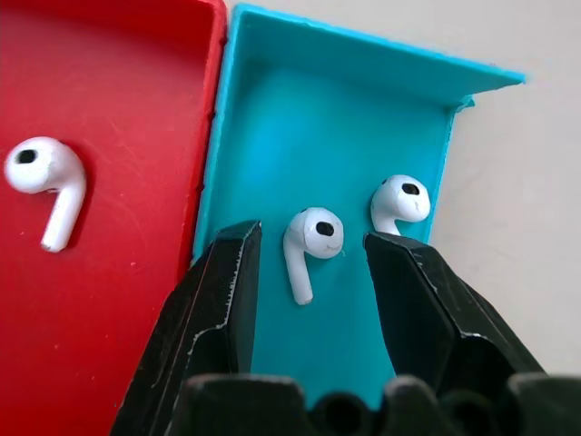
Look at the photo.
1. Which is nearest the camera out of the spot at column 139, row 267 and the spot at column 467, row 329?
spot at column 467, row 329
2. is the spot at column 97, row 75 further away than 10 in from cam
True or false?
False
3. How far is the spot at column 348, row 56 from where the picture was taken? Give it in inches.
3.8
4. What's the camera depth reading for the spot at column 260, row 94? Give it in inches.
4.3
